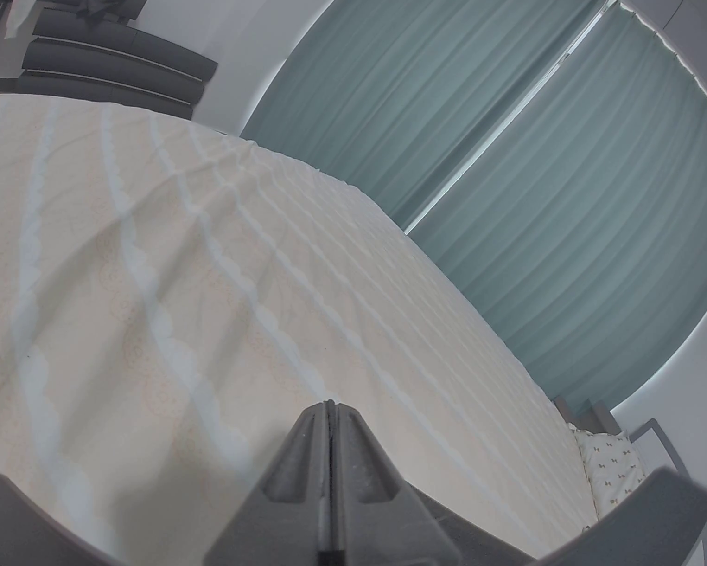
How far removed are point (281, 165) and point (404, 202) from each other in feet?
3.179

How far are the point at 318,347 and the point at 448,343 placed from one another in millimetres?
320

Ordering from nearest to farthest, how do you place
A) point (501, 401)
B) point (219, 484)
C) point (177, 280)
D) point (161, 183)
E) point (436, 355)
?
point (219, 484), point (177, 280), point (161, 183), point (436, 355), point (501, 401)

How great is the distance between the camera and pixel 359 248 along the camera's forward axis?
459 millimetres

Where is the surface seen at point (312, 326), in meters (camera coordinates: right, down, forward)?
(-0.036, 0.039, 0.209)

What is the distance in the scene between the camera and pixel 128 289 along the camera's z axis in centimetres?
10.7

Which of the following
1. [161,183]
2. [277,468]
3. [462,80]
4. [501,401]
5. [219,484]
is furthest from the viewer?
[462,80]

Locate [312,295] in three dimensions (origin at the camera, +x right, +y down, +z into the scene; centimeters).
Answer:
(-4.2, 1.3, 24.2)

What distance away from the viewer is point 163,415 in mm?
83

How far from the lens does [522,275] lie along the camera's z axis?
1.166 metres

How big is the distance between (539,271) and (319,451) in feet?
4.826

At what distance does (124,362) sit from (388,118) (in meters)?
1.602

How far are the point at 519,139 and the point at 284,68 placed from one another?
170.4 centimetres

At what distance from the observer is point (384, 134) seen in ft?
4.286

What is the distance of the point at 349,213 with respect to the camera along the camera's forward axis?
24.12 inches

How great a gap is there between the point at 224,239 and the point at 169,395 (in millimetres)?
153

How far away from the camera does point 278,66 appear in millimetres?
1418

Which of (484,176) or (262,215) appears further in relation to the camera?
(484,176)

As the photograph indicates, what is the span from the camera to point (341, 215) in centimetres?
55.2

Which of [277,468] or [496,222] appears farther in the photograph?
[496,222]

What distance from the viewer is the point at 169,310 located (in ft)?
0.399

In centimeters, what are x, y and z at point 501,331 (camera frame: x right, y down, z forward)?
(85.3, 27.3, 125.8)

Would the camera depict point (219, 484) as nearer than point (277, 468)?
No
